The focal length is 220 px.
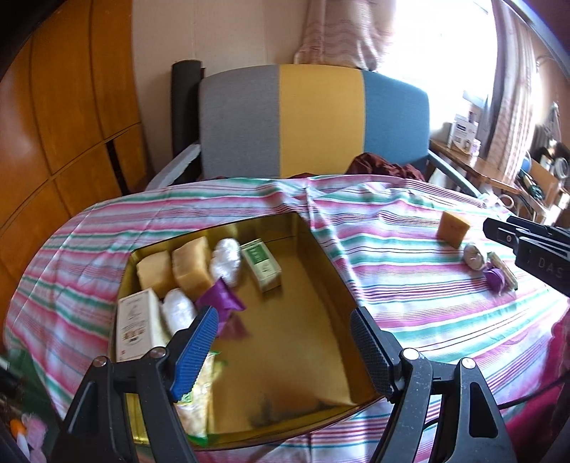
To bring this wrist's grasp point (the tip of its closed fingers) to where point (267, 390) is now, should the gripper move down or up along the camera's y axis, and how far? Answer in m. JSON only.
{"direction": "down", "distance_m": 0.115}

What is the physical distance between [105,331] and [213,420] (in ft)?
0.708

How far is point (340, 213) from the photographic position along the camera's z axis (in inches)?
16.71

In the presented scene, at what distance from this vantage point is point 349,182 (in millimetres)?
546

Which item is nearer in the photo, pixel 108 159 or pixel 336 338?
pixel 336 338

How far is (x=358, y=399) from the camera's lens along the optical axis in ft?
0.597

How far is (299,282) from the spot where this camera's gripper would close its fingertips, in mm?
174

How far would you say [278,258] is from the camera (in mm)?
334

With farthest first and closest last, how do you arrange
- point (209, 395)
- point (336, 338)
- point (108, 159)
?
point (108, 159)
point (336, 338)
point (209, 395)

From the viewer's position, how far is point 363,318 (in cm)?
9.6

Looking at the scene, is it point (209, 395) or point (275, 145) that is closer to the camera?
point (209, 395)

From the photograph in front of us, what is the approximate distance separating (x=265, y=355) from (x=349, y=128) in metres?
0.947

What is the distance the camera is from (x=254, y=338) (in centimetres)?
24.3

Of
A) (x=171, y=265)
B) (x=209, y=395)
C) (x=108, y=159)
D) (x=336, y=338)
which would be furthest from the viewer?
(x=108, y=159)

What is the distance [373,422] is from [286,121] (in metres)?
1.002

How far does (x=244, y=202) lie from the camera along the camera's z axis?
45.7 centimetres

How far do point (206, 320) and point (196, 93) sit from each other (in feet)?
3.826

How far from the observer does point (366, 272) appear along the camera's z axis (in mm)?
310

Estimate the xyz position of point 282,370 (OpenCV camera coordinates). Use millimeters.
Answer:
(-1, 132, 214)

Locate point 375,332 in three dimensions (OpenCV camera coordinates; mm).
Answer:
(41, 37, 86)

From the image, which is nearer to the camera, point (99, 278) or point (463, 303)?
point (463, 303)

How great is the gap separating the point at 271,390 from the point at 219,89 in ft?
3.566

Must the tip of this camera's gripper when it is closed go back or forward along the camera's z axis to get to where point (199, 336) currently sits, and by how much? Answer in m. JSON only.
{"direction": "back", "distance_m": 0.041}

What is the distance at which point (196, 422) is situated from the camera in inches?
5.68

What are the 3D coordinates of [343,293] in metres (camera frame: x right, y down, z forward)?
(0.068, 0.050, 0.239)

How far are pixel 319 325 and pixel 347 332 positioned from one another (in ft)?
0.120

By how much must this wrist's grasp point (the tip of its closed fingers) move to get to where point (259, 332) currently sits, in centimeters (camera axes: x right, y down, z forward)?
(-2.8, 6.5, 11.9)
